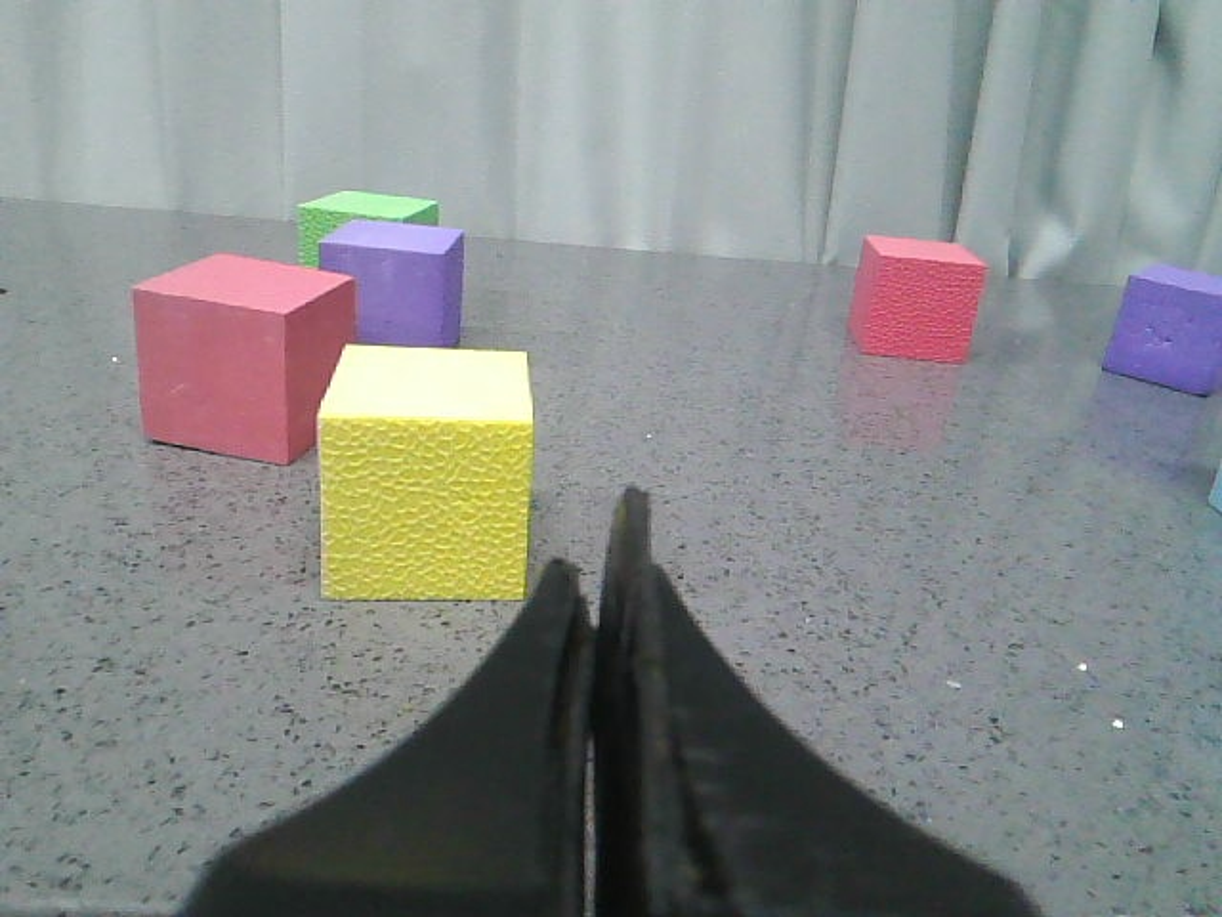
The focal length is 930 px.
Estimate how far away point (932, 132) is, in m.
0.755
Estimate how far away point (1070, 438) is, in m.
0.459
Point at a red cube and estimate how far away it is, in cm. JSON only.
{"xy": [239, 335], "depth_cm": 34.1}
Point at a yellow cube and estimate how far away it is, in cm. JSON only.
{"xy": [426, 430], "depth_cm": 26.3}
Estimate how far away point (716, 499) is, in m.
0.364
